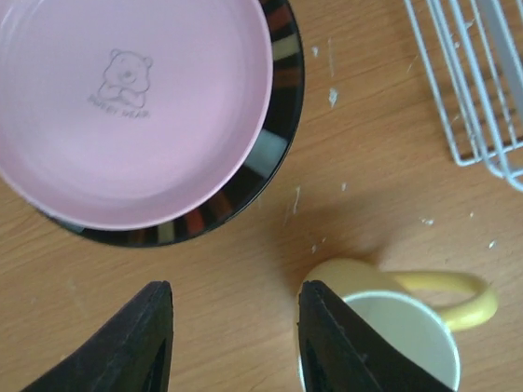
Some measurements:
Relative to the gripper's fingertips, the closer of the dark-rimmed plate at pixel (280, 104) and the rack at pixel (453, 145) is the dark-rimmed plate.
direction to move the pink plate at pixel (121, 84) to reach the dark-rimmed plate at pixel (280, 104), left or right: right
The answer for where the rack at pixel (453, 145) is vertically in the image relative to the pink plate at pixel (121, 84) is down.
